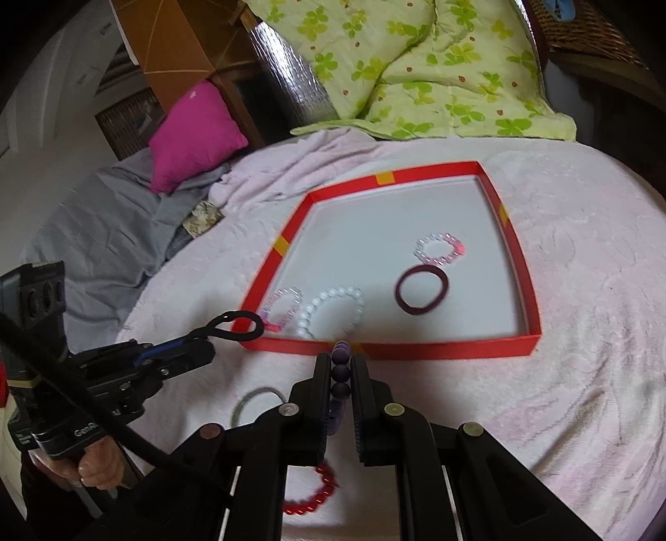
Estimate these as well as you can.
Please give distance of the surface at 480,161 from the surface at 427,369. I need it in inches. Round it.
15 inches
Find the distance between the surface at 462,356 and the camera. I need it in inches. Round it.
6 inches
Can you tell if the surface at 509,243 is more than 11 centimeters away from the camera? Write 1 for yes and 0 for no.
1
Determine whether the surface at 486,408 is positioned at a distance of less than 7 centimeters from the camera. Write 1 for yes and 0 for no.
0
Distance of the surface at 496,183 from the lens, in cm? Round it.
28 centimeters
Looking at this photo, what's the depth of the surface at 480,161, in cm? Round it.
34 centimeters
